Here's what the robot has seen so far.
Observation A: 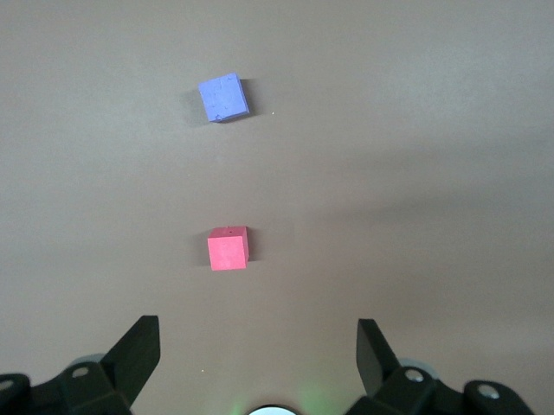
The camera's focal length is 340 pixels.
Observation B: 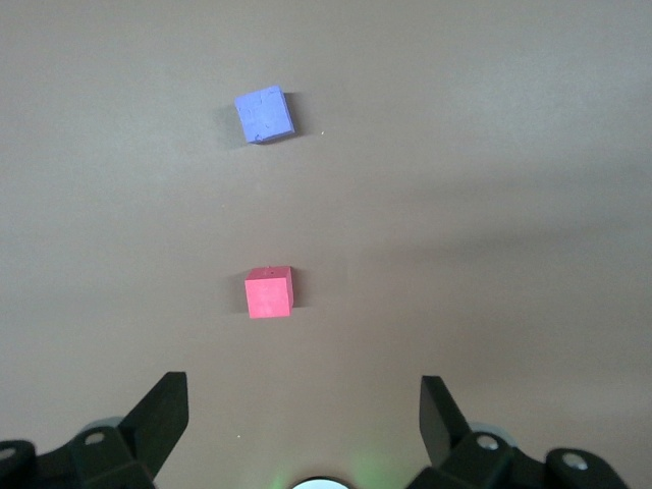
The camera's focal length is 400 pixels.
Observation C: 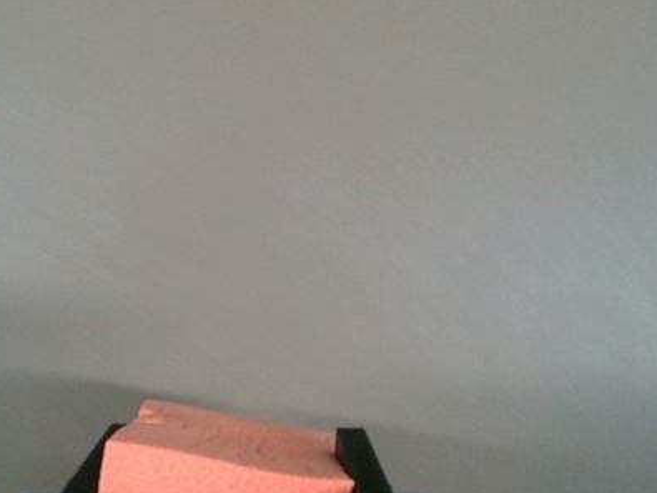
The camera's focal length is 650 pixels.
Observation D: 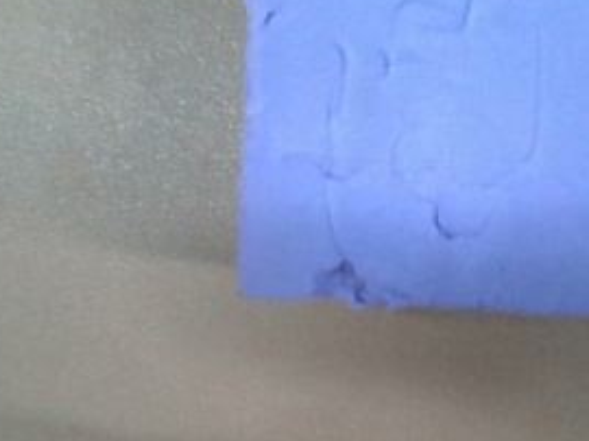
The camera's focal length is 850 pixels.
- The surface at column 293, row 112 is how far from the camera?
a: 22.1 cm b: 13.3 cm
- b
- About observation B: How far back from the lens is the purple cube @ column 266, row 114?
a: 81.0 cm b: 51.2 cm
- b
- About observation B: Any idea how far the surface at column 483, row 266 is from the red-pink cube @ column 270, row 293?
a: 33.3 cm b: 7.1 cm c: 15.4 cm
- a
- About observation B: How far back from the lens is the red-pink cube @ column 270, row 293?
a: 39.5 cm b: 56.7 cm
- b
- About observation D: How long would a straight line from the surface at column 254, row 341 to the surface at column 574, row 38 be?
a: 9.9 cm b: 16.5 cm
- a
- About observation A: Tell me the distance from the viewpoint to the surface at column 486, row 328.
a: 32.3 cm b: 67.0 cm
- b
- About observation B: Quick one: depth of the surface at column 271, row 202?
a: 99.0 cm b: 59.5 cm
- b
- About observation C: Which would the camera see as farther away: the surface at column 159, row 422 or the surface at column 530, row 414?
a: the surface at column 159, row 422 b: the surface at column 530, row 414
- b
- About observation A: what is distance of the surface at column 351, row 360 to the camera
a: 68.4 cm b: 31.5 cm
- a
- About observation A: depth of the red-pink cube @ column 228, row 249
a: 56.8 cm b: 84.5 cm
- a
